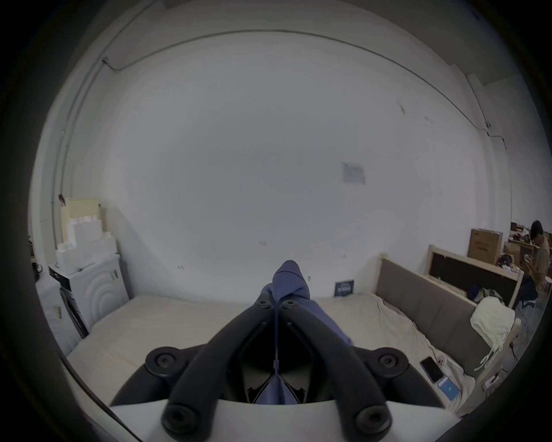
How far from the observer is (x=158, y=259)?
3.493 ft

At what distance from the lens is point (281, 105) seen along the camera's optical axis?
1.02 metres

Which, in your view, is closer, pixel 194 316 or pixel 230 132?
pixel 194 316

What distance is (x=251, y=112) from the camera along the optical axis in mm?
1013

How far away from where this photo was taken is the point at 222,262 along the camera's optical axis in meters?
1.10

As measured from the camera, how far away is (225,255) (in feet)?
3.61

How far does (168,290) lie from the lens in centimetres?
109.2

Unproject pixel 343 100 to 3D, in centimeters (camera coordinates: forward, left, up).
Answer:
(103.8, -55.9, 101.2)

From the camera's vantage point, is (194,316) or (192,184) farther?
(192,184)

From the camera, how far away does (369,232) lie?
45.88 inches

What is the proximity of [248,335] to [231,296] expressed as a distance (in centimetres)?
123.7

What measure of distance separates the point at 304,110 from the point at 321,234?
944 mm

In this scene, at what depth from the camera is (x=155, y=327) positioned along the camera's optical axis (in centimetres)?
66.0

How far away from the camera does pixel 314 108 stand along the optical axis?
103.5cm

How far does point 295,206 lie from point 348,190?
42.7 centimetres

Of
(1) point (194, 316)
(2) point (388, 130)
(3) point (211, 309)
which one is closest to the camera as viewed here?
(1) point (194, 316)

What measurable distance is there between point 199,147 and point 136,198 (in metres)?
0.69

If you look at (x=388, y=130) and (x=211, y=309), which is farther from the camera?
(x=388, y=130)

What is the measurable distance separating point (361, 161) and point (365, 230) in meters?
0.54

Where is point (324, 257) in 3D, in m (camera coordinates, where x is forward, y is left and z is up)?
(1.156, -0.351, -0.267)

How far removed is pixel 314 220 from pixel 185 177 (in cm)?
97.0

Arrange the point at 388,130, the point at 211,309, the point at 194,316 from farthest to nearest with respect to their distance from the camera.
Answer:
the point at 388,130
the point at 211,309
the point at 194,316

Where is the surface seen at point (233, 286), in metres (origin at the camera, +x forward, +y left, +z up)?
(1.125, 0.322, -0.480)
